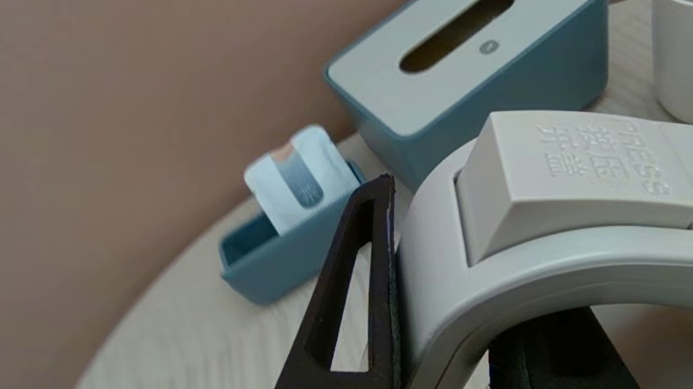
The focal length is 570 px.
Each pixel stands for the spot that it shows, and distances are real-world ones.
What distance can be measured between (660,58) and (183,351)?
393 mm

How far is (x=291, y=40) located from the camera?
1.464ft

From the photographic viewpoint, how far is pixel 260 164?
440mm

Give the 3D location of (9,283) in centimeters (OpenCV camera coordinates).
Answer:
(-27.9, 7.5, 49.5)

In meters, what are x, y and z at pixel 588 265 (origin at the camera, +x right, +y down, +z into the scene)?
(0.033, 0.010, 0.077)

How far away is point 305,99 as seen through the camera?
19.00 inches

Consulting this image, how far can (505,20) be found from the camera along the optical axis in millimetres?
387

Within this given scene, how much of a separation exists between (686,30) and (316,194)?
26.1cm

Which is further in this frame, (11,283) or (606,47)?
(11,283)

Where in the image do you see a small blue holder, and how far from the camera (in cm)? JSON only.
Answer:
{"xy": [284, 243], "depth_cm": 40.0}

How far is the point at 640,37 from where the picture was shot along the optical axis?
1.498 feet

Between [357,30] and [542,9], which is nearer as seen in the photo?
[542,9]

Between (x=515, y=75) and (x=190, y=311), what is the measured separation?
0.987ft

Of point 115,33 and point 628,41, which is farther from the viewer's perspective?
point 628,41

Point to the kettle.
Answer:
(616, 255)

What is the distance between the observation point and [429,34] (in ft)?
1.348

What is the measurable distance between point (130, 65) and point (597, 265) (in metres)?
0.397

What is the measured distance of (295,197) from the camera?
42.9cm

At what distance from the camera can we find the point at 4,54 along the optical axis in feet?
1.255
